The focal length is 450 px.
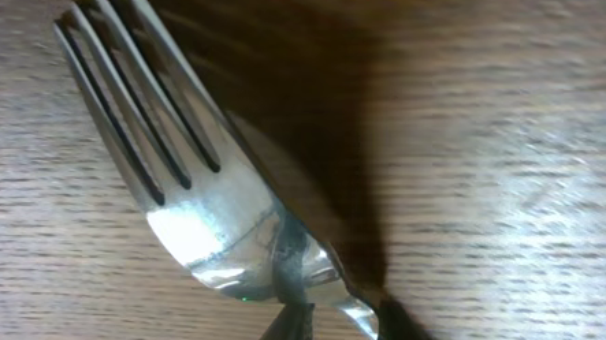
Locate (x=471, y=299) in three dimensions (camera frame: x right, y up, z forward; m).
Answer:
(0.038, -0.029, 0.098)

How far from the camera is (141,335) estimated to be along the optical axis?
0.131 metres

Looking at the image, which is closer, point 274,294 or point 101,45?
point 101,45

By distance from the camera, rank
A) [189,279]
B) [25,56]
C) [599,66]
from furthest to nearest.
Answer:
[189,279] → [25,56] → [599,66]

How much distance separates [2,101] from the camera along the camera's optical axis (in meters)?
0.092

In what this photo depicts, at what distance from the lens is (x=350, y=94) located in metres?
0.075

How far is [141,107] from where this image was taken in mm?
82

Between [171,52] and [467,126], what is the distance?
52 millimetres

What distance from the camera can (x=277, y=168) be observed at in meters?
0.087

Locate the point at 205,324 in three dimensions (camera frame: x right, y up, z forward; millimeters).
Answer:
(-26, -41, 122)

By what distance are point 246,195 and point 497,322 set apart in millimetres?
65

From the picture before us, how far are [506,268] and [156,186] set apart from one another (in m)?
0.073

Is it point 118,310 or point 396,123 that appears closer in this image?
point 396,123

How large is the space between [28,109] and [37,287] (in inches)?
2.30

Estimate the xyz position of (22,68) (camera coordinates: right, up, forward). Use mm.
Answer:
(-52, 19, 86)

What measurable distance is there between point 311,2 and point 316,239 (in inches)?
1.83

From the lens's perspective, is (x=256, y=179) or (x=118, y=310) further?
(x=118, y=310)

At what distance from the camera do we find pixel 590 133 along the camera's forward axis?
0.070 m

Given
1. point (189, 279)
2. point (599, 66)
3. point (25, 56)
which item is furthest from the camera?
point (189, 279)

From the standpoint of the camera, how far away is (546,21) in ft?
0.204

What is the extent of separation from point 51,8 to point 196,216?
4.4 centimetres

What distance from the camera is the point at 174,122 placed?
0.082 m

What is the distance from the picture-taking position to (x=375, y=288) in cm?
10.1
